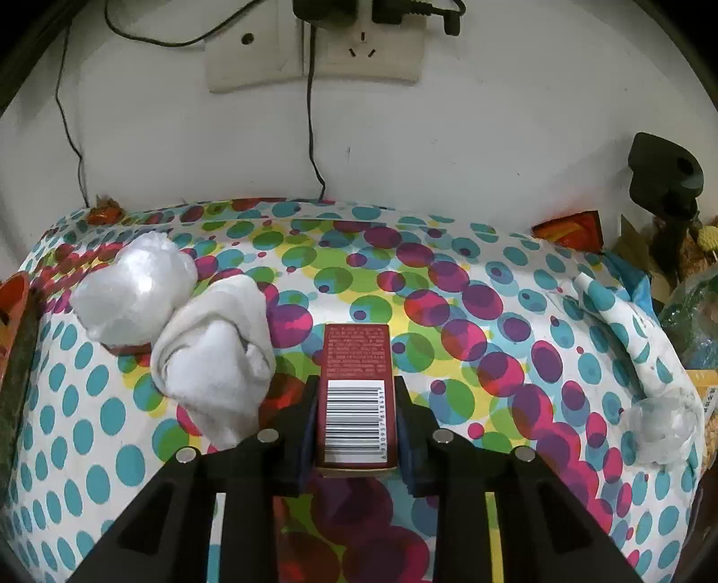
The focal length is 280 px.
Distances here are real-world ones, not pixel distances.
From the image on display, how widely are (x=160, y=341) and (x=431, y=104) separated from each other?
0.733 ft

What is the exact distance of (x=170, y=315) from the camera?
0.333 ft

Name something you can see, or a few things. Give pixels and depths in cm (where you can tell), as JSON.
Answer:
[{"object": "dark red box", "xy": [355, 359], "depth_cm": 10.7}, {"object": "rolled white sock", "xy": [216, 359], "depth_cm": 8.8}, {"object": "white plastic wad", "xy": [135, 292], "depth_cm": 8.8}, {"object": "black stand", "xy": [664, 180]}, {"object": "clear plastic wad", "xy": [660, 426]}, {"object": "socket plate", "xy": [341, 61]}]

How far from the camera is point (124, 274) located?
0.278 ft

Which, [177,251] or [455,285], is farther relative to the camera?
[455,285]

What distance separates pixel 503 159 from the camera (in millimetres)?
179

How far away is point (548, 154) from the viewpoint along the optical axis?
0.162 metres

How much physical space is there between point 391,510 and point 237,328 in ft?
0.325

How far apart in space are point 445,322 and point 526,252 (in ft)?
0.396

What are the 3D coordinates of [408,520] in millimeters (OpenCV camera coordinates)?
(23, 89, 90)

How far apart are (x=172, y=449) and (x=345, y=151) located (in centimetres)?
23.7

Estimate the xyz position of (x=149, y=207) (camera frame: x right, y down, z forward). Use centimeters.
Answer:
(-25.4, -12.6, 25.5)

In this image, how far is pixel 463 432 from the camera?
0.115 metres

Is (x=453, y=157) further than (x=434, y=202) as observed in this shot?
No

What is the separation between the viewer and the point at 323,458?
84 millimetres

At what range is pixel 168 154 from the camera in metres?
0.203

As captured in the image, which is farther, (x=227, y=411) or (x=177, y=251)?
(x=177, y=251)

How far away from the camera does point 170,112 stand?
166mm
